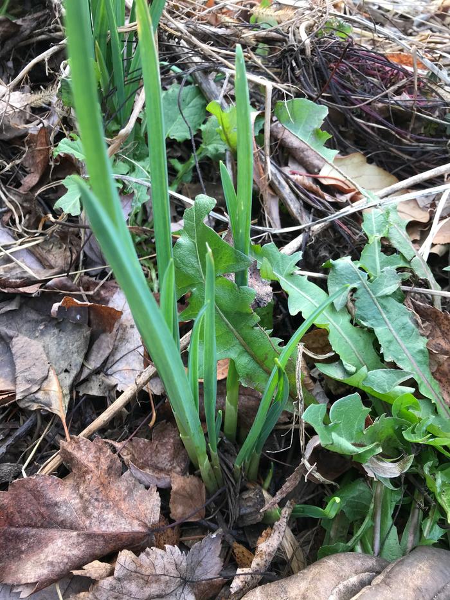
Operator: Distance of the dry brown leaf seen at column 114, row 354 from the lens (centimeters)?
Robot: 34.0
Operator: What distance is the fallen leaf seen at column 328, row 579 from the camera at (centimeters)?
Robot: 25.4
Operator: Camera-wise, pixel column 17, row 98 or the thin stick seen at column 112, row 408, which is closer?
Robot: thin stick seen at column 112, row 408
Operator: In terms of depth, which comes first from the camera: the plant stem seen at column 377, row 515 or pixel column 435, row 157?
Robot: plant stem seen at column 377, row 515
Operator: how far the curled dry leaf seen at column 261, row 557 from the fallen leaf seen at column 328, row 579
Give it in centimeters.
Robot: 3.1
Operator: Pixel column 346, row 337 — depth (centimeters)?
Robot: 32.6
